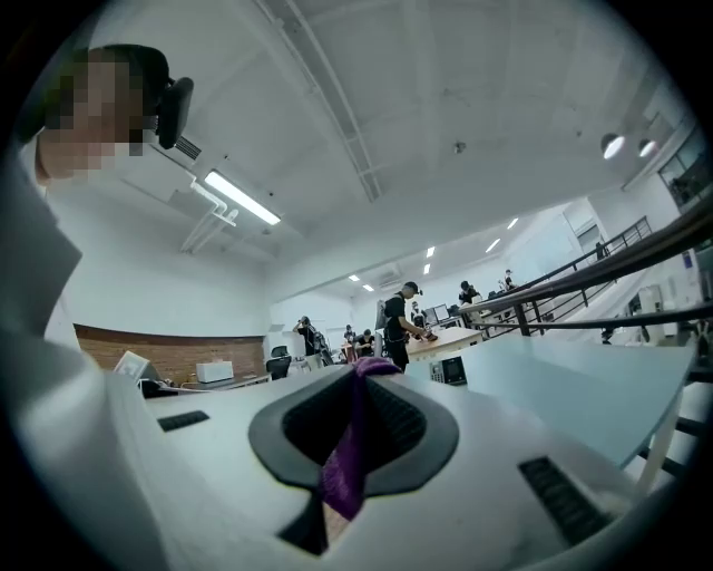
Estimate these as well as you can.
Q1. Distance of the point at (279, 298) relative to the point at (226, 274)? I need it in m. A rough figure will do. Just the number.
A1. 1.2

Q2. Distance of the point at (241, 269) relative to the point at (324, 168)? I need it in m. A rough figure will do. Just the number.
A2. 2.6

Q3. Distance of the point at (329, 356) relative to the point at (244, 210)? I need it in m. A rough figure will do. Just the number.
A3. 3.4

Q4. Tell me if the point at (244, 210) is beyond 1 meter from the camera.
A4. Yes.

Q5. Is the point at (329, 356) nearer than 2.2 meters to the camera or not?
A5. No.

Q6. depth of the point at (279, 298)
I need it in m. A rough figure will do. Just the number.
A6. 3.4

Q7. Which is the far one, the point at (324, 168) or the point at (226, 274)?
A7. point at (226, 274)

Q8. i need the depth for the point at (241, 269)
I need it in m. A rough figure will do. Just the number.
A8. 3.2

